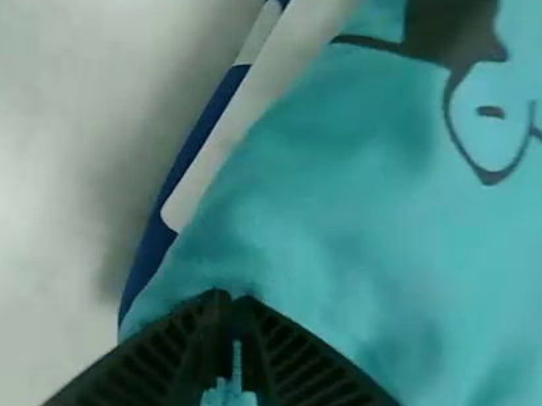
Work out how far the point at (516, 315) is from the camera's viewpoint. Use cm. 16.2 cm
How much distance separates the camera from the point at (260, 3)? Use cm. 19.0 cm
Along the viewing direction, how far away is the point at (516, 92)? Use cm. 15.2 cm
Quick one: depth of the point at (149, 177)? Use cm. 18.5 cm
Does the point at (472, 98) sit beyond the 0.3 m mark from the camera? No
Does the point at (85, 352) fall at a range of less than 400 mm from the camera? Yes
